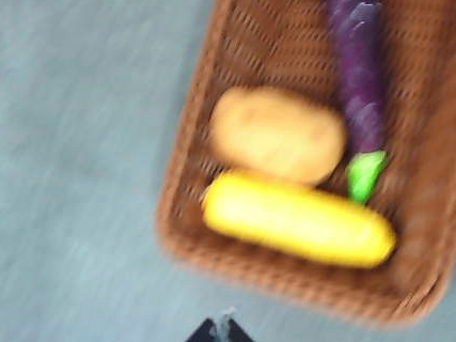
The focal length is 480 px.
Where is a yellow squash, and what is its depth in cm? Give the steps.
Pixel: (310, 223)
Edge pixels: (206, 193), (392, 248)
Size in pixels = √((392 − 206)² + (248 − 193)²) = 194 px
Physical size ≈ 13.3 cm
Distance = focal length × physical size / size in pixels = 480 × 13.3 / 194 = 32.9 cm
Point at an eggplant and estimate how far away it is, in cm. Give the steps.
Pixel: (352, 4)
Edge pixels: (340, 92), (383, 88)
Size in pixels = √((383 − 340)² + (92 − 88)²) = 43 px
Physical size ≈ 2.9 cm
Distance = focal length × physical size / size in pixels = 480 × 2.9 / 43 = 32.4 cm
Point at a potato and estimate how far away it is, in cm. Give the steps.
Pixel: (272, 133)
Edge pixels: (213, 115), (342, 152)
Size in pixels = √((342 − 213)² + (152 − 115)²) = 134 px
Physical size ≈ 9.3 cm
Distance = focal length × physical size / size in pixels = 480 × 9.3 / 134 = 33.3 cm
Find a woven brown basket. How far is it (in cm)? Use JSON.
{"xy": [450, 31], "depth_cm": 35.5}
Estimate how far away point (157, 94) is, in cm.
42.6
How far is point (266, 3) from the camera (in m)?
0.37
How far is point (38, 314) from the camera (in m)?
0.43
